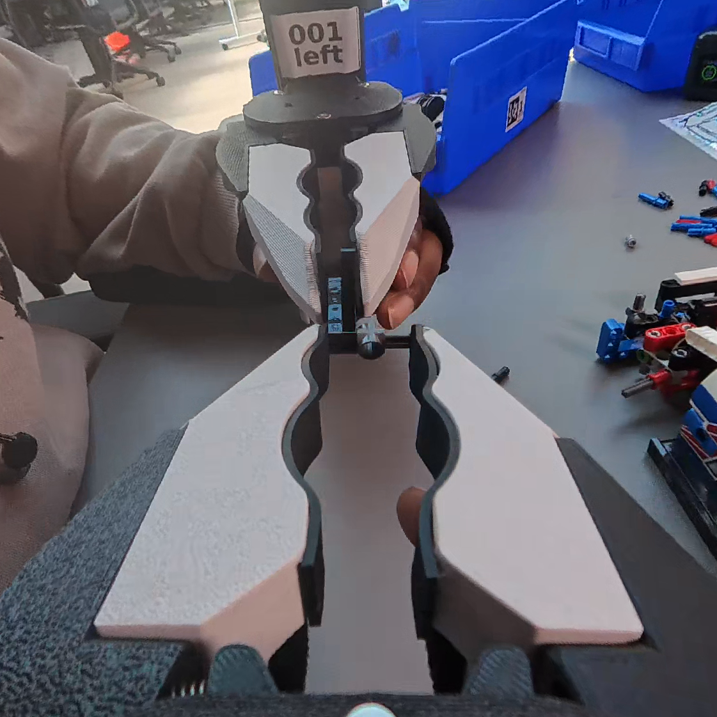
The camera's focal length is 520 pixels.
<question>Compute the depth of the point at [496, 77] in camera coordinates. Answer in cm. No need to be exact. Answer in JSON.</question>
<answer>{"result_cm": 44}</answer>
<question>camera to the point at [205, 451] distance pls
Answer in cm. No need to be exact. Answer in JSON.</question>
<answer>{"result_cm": 9}</answer>
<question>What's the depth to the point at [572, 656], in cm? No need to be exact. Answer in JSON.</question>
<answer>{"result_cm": 6}</answer>
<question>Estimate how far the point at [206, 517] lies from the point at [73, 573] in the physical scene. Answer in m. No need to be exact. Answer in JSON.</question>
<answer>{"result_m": 0.02}</answer>
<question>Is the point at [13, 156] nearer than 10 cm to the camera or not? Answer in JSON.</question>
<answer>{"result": false}</answer>
